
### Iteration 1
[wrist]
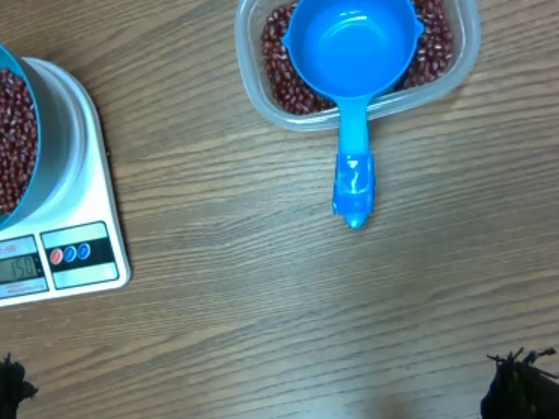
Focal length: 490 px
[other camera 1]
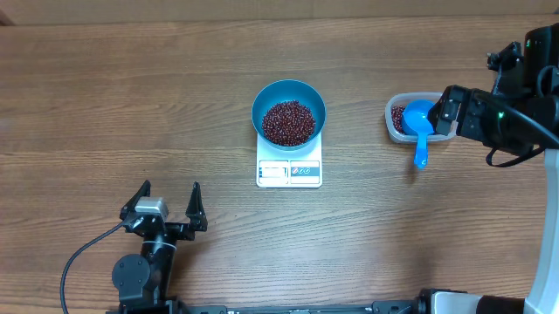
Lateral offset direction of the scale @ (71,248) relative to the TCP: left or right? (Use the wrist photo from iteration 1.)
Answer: left

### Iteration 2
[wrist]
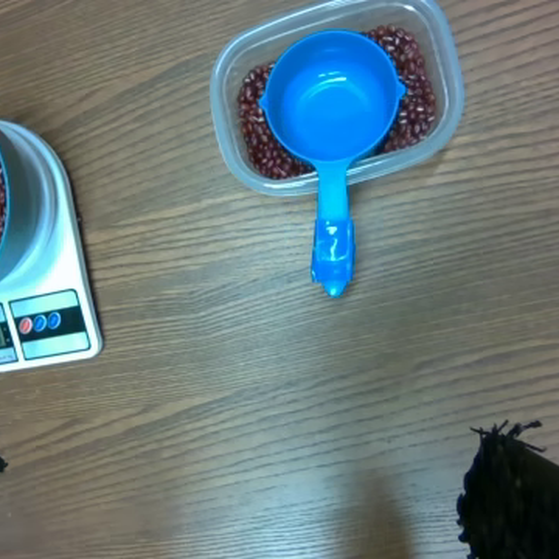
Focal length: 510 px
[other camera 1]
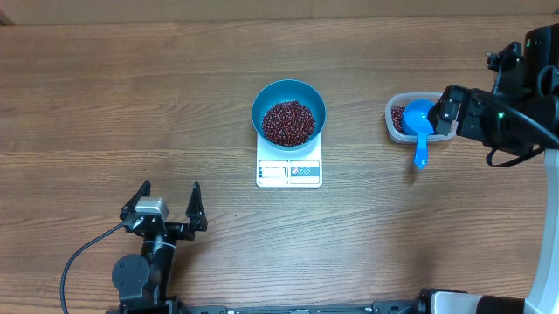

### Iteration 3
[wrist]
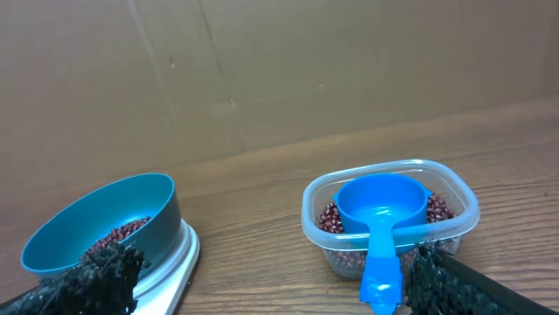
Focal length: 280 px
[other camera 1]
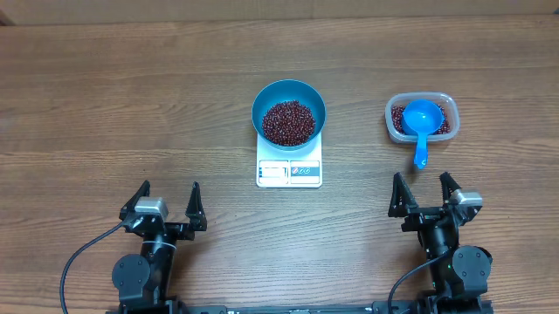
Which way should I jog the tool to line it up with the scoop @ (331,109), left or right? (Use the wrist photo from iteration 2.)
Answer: right
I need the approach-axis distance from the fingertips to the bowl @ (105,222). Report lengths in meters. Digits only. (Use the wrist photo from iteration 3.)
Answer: 0.247
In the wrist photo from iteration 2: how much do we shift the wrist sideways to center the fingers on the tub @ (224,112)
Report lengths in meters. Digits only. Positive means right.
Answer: -0.006
